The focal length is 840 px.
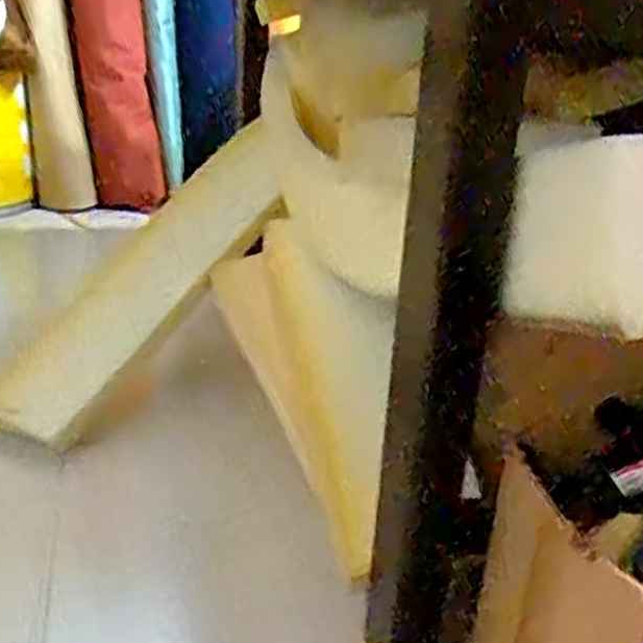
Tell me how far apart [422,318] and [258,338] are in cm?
46.4

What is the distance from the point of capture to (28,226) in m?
1.596

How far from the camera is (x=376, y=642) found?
754 mm

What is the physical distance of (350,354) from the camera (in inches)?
45.80

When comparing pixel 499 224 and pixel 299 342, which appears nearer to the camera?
pixel 499 224

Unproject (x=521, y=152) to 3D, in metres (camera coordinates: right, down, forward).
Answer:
(0.138, -0.116, 0.576)

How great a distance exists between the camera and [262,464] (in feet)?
3.926

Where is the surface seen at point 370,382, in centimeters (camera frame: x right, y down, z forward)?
(7.0, 8.8, 120.4)

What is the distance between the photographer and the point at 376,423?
1.211 metres

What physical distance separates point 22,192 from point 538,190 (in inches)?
53.55

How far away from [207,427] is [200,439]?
18 mm

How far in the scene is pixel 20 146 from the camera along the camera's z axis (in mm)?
1491

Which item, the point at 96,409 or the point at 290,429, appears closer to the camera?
the point at 96,409

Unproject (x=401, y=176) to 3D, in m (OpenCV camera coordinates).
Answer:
(0.095, -0.172, 0.991)

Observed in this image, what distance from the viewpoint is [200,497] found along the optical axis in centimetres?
116.2

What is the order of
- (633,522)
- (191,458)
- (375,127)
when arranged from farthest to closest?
1. (191,458)
2. (375,127)
3. (633,522)

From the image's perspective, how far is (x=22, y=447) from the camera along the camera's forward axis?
97.9 centimetres

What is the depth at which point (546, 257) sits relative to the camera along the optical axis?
2.011 ft

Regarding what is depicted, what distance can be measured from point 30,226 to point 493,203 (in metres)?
1.205

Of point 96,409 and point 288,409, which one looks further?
point 288,409

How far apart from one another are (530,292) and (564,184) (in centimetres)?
8.2

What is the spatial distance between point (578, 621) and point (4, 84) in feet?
3.979

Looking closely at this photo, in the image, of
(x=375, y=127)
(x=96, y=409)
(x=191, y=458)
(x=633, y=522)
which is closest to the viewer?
(x=633, y=522)
